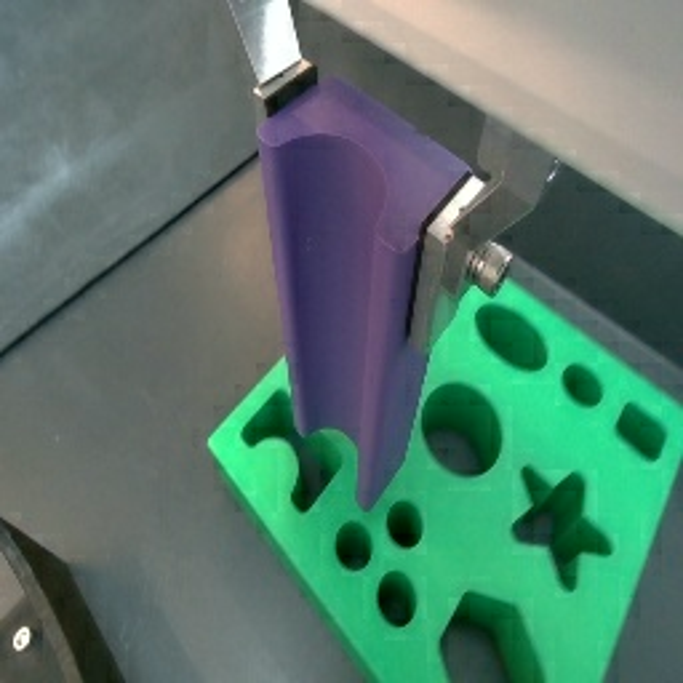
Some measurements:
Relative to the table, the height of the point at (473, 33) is twenty-five centimetres.
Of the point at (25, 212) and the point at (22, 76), the point at (22, 76) is higher.
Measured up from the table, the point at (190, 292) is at zero centimetres.
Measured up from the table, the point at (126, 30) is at ten centimetres.
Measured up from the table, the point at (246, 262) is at zero centimetres.
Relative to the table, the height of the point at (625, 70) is twenty-six centimetres.
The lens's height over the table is twenty-nine centimetres.
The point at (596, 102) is twenty-five centimetres above the table.
